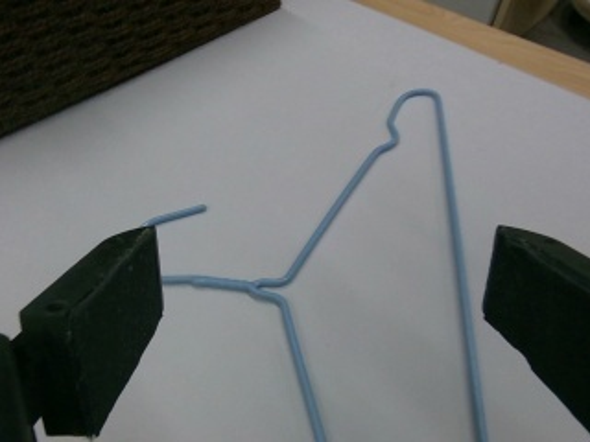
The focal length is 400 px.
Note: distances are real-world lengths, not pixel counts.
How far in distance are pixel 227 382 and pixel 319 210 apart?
0.383ft

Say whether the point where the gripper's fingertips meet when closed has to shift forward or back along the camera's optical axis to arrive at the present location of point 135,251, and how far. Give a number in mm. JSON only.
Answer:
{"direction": "back", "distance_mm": 28}

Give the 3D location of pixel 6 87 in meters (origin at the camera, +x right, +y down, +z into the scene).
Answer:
(-0.206, -0.095, 0.279)

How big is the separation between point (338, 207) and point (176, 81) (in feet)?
0.634

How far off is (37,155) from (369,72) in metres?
0.275

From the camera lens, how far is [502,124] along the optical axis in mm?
310

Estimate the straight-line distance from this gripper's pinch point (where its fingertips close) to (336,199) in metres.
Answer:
0.151

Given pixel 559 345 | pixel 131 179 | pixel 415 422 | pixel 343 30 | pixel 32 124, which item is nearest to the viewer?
pixel 559 345

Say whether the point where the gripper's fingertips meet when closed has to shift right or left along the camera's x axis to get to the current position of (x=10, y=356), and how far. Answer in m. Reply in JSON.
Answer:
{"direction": "left", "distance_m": 0.051}

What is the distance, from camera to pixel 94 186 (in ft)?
0.890

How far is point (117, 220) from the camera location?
25.3 cm

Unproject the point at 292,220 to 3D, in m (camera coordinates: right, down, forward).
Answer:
(-0.002, -0.001, 0.253)

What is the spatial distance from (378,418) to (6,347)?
0.164 m

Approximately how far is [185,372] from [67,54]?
0.826ft

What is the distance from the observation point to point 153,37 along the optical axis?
0.336m

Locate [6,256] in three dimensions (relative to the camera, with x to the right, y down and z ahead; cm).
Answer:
(-17.4, 2.2, 23.6)

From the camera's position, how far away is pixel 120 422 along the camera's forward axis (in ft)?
0.596

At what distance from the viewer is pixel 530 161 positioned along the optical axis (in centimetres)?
28.5

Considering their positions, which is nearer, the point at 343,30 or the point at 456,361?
the point at 456,361

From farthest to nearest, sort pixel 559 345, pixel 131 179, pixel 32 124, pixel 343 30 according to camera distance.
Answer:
pixel 343 30
pixel 32 124
pixel 131 179
pixel 559 345

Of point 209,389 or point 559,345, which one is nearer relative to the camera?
point 559,345

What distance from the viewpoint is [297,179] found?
0.275 meters

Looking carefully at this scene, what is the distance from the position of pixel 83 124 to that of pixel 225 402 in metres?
0.244

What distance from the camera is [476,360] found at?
19.9 cm

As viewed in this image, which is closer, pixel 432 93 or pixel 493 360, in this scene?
pixel 493 360

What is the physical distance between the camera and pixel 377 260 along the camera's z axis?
0.772ft

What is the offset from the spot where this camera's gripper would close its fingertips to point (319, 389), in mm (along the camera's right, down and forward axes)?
(5, 74, 79)
